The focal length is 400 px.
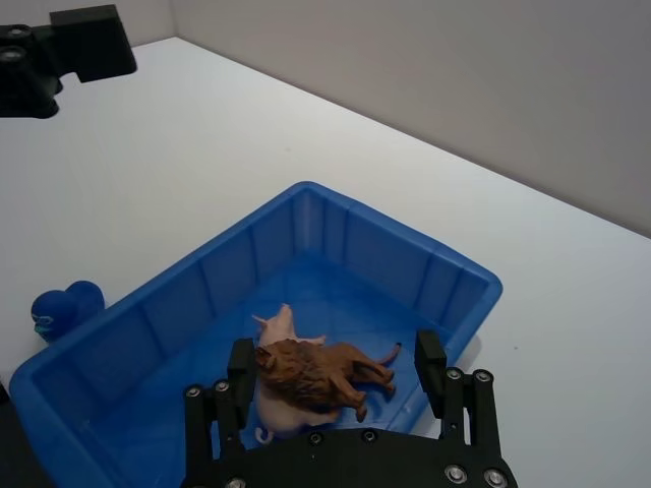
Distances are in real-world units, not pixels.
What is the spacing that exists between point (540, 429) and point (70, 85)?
72.6 centimetres

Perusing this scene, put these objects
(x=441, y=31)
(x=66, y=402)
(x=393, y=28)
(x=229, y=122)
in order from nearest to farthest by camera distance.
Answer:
(x=66, y=402) < (x=441, y=31) < (x=393, y=28) < (x=229, y=122)

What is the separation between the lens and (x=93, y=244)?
38.6 centimetres

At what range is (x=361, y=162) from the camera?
484mm

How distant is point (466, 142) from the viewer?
1.604ft

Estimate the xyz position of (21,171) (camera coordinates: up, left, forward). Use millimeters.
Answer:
(85, 347, 458)

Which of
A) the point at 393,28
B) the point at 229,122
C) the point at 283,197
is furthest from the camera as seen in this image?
the point at 229,122

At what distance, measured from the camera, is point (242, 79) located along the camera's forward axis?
24.88 inches

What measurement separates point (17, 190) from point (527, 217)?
0.55m

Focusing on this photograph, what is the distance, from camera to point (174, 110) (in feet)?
1.84

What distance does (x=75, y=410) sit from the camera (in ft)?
0.80

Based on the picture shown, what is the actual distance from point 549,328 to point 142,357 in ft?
1.02

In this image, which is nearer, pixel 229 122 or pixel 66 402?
pixel 66 402

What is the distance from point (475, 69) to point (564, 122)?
10.9cm

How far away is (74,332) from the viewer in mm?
229

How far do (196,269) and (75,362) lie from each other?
0.09m

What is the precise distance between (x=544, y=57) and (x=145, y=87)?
534 mm

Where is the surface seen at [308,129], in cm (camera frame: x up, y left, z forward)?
(15.3, 1.9, 53.4)

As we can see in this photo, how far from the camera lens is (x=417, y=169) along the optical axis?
475 millimetres

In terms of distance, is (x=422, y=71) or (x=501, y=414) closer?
(x=501, y=414)

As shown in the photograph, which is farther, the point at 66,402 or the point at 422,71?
the point at 422,71

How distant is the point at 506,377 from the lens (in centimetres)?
29.1

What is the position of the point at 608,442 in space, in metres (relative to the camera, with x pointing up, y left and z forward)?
(-0.131, -0.188, 0.261)
